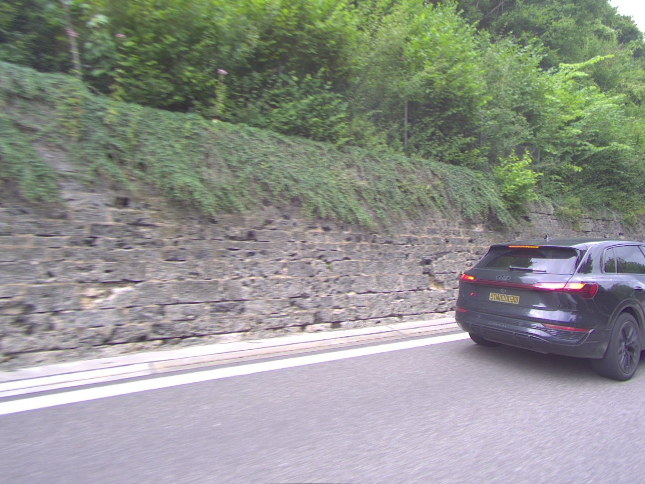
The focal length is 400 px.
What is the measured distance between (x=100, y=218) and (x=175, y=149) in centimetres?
142

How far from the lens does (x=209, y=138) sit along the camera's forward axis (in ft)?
19.8

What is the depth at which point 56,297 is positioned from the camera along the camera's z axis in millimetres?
4622

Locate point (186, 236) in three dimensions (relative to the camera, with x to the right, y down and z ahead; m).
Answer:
(-1.93, -0.08, 5.62)

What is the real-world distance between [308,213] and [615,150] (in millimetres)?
12349

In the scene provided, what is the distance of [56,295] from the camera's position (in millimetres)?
4644

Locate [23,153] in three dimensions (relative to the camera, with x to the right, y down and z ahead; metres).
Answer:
(-3.62, -1.02, 4.74)

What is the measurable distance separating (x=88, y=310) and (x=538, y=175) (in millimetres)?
11609

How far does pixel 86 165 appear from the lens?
16.7 ft

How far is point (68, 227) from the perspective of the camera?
16.1 ft

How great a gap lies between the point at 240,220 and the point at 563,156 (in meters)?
10.5

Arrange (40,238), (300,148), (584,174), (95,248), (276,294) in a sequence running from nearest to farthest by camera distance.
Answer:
(40,238), (95,248), (276,294), (300,148), (584,174)

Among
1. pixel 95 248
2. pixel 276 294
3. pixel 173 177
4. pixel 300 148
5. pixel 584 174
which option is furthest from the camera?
pixel 584 174

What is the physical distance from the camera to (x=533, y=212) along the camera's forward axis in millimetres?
10700

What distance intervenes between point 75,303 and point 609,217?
15054mm

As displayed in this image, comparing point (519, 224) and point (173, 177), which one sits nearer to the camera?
point (173, 177)

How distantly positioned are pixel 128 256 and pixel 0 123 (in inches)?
81.6

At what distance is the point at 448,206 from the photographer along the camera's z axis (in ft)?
29.1

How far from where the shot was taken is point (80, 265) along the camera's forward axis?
4.88 meters

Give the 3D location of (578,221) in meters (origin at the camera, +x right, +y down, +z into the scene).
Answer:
(7.60, -0.59, 11.95)

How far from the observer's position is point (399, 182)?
8.14 meters

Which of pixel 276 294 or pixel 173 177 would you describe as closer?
pixel 173 177

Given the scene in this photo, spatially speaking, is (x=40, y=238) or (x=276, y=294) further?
(x=276, y=294)
